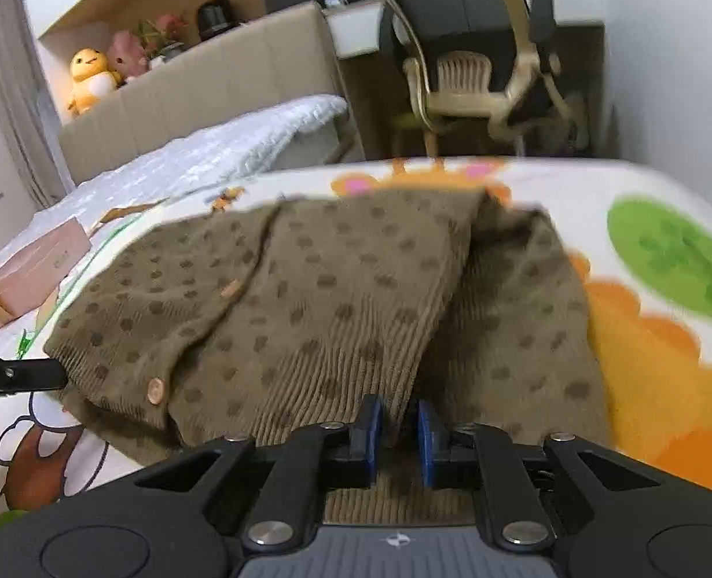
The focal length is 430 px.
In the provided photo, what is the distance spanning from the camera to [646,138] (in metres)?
0.968

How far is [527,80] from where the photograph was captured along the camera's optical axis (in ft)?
3.073

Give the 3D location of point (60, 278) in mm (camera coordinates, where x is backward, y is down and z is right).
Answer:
(-566, -21, -465)

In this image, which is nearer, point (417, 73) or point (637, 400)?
point (637, 400)

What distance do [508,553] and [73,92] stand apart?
2540mm

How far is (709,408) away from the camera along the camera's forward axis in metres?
0.136

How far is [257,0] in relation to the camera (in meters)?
1.651

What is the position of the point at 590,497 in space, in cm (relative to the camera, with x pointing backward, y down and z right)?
(-5.7, 3.4, 3.7)

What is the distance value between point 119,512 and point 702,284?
287mm

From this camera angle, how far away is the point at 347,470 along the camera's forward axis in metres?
0.085

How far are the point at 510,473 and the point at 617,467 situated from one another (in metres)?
0.023

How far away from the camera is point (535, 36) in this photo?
2.748 ft

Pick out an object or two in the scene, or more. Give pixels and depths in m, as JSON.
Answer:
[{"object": "pink box", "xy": [27, 278], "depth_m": 0.508}, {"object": "beige office chair", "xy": [472, 57], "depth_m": 1.052}, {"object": "blanket", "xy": [711, 352], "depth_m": 0.159}]

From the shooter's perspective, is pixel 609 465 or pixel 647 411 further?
pixel 647 411

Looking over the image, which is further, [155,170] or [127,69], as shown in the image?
[127,69]

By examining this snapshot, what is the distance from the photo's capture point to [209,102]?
4.804 ft

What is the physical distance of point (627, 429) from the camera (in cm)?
14.5
